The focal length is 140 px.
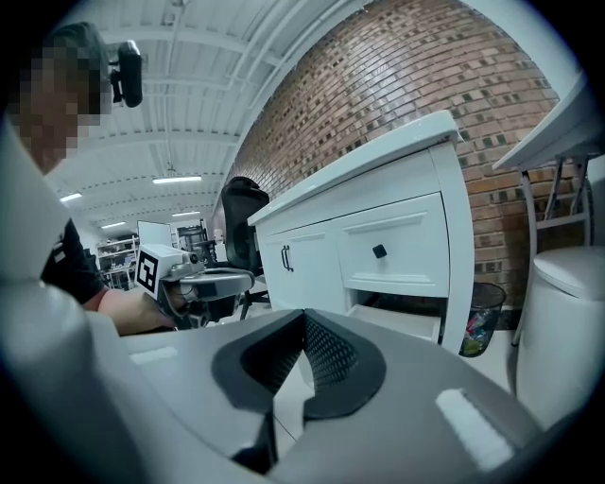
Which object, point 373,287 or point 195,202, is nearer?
point 373,287

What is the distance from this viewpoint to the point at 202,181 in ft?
11.919

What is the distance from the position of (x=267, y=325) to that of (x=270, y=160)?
1762 millimetres

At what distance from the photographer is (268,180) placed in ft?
5.237

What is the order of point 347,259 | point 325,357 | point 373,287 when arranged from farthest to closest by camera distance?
point 347,259 → point 373,287 → point 325,357

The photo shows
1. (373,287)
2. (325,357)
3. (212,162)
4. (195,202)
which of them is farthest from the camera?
(195,202)

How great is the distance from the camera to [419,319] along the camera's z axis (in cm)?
29.0

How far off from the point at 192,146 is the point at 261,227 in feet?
10.383

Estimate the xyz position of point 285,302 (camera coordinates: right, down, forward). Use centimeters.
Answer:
(-10.9, 36.6, 78.3)

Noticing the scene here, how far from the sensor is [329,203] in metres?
0.435

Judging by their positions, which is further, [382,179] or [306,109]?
[306,109]

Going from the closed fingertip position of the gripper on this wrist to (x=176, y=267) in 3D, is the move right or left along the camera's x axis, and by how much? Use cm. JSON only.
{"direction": "left", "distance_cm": 19.1}

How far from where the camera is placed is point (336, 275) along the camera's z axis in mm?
462

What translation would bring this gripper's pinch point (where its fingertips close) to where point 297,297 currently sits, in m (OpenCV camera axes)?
(-0.025, 0.236, 0.568)

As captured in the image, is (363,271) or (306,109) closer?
(363,271)

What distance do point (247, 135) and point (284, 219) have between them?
2317 millimetres

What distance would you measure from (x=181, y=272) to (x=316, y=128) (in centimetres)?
119.9

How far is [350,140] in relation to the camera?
0.750 metres

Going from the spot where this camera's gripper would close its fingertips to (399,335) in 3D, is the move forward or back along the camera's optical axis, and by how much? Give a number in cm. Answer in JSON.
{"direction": "back", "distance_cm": 4.6}

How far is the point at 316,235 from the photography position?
0.506 metres

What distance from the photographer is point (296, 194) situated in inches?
19.28

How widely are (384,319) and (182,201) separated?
5.849 m

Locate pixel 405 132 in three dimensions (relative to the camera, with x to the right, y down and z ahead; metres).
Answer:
(0.192, -0.201, 0.198)

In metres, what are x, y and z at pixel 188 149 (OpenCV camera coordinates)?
(-2.526, -1.961, 2.310)

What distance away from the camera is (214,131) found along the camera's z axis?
2147mm

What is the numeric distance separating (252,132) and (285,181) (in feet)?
4.289

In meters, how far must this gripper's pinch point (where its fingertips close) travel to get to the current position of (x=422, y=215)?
0.294
